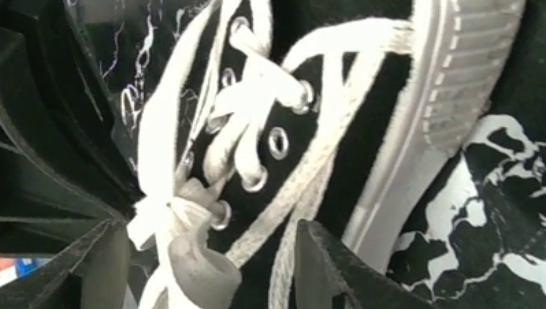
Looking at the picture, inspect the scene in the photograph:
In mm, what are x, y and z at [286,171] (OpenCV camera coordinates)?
(3, 5, 156)

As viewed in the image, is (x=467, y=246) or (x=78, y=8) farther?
(x=78, y=8)

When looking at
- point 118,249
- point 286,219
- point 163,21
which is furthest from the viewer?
point 163,21

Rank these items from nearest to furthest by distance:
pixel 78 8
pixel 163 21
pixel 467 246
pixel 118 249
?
pixel 118 249, pixel 467 246, pixel 163 21, pixel 78 8

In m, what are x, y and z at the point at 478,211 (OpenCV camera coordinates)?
(0.060, 0.017, 0.176)

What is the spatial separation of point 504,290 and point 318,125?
0.077 metres

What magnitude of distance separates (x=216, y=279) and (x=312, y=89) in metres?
0.060

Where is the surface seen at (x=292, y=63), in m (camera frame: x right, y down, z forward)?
(0.005, -0.023, 0.155)

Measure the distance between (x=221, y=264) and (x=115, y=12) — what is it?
0.257 metres

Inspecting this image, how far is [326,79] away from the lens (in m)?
0.144

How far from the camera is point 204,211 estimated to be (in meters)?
0.169

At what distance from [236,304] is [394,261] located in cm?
6.4

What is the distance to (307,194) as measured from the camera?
0.498 ft

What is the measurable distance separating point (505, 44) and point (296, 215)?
67 mm

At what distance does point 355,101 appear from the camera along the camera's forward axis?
0.461 ft

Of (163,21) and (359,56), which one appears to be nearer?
(359,56)

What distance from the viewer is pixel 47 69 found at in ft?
0.671

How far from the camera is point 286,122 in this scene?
15.6 cm

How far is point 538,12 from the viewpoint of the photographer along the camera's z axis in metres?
0.150

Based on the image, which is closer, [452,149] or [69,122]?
[452,149]

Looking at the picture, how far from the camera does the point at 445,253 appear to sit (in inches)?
7.47

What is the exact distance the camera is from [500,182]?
16.9cm
